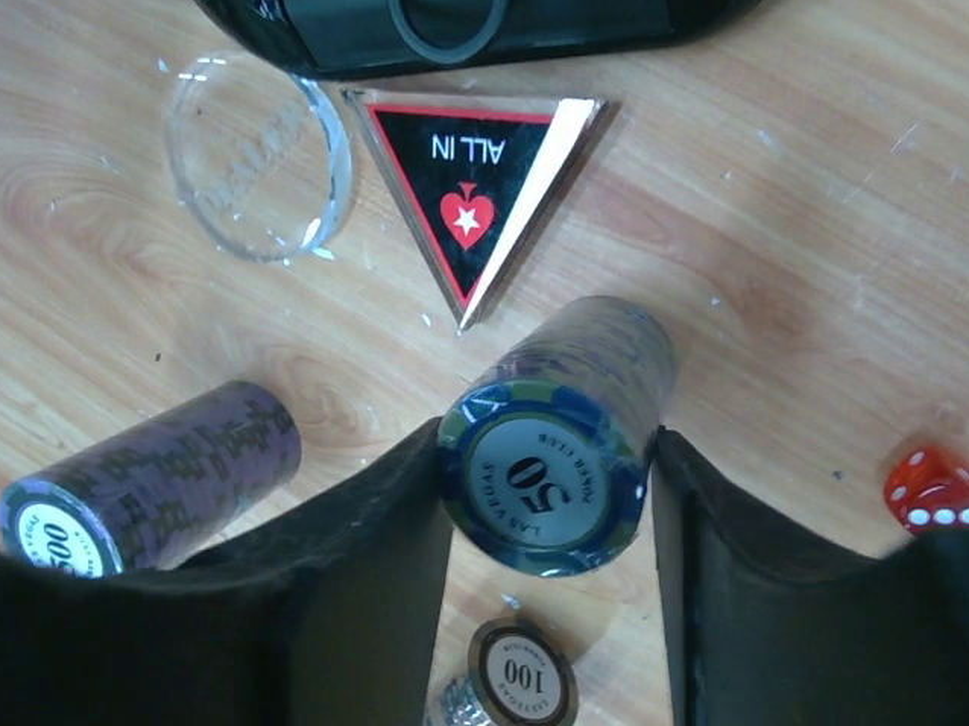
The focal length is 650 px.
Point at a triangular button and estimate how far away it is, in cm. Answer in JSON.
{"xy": [471, 152], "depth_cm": 16.4}
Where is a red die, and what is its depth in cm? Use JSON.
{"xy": [937, 497], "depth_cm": 15.0}
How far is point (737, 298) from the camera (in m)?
0.164
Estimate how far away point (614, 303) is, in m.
0.168
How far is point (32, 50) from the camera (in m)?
0.199
